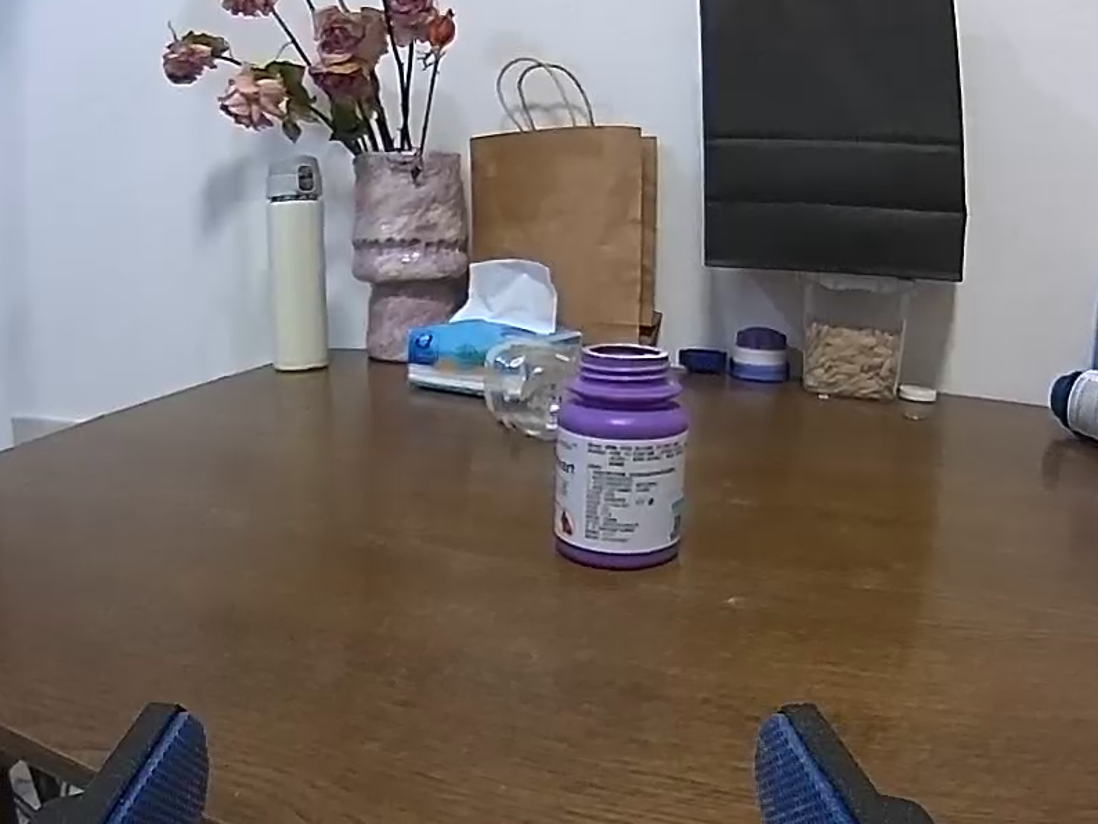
Question: If the camera can't move and both are equally far away, which of the black bag at (829, 49) or the purple bottle at (621, 423) would need a more wide-angle setting to fill the picture?
[1] the black bag
[2] the purple bottle
Answer: 1

Question: Which one is the better candidate to be covered up by placing the other over it, the black bag at (829, 49) or the purple bottle at (621, 423)?
[1] the black bag
[2] the purple bottle
Answer: 2

